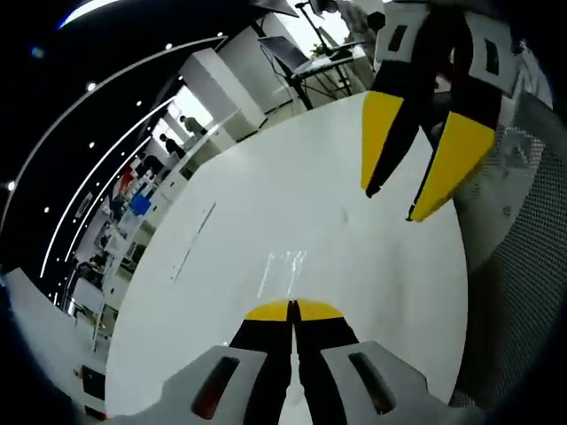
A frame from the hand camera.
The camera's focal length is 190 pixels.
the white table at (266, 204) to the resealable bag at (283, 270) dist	6.9 inches
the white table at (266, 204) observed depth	15.7 inches
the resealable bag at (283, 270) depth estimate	10.3 inches
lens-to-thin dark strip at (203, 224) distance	20.6 inches
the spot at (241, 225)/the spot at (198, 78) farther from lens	the spot at (198, 78)
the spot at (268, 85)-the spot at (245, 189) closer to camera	the spot at (245, 189)
